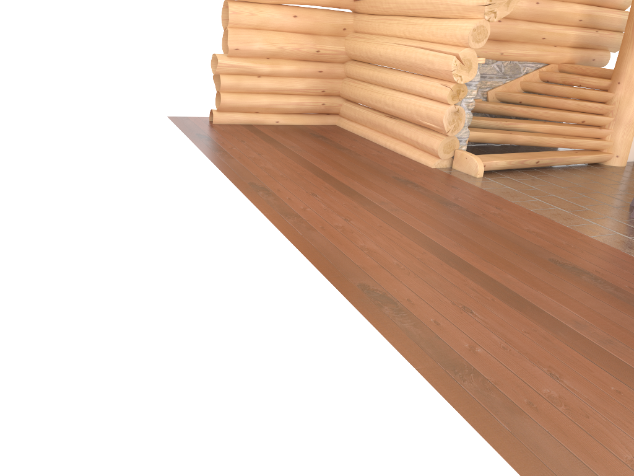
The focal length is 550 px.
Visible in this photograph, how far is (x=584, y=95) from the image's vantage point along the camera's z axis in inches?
352

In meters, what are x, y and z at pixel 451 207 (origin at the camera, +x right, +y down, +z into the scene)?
(1.49, -0.34, 6.09)

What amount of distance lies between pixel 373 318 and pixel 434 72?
4.98 meters

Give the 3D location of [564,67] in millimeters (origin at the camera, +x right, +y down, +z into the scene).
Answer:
(4291, -2959, 9526)

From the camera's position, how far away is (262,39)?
9078 mm

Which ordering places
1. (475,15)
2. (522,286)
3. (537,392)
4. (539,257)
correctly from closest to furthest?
(537,392)
(522,286)
(539,257)
(475,15)

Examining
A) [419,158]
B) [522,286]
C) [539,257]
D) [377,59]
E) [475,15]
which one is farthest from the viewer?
[377,59]

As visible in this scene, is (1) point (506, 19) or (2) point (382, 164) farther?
(1) point (506, 19)

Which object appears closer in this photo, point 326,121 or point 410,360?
point 410,360

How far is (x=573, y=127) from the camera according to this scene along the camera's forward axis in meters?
8.73

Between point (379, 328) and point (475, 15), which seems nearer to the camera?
point (379, 328)

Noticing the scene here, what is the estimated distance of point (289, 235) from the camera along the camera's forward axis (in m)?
4.89

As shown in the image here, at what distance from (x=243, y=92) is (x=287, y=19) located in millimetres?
1409

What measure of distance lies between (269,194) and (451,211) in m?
1.99

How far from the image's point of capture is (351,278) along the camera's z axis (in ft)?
13.7

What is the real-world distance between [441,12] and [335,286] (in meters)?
5.16

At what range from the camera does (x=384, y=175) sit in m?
7.15

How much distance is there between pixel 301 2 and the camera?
363 inches

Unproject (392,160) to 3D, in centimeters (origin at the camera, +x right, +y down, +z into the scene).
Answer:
(109, -113, 797)

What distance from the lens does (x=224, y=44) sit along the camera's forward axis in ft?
30.5

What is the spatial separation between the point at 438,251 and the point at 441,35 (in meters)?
3.98

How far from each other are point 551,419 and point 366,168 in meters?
4.97

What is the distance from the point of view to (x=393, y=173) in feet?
23.9
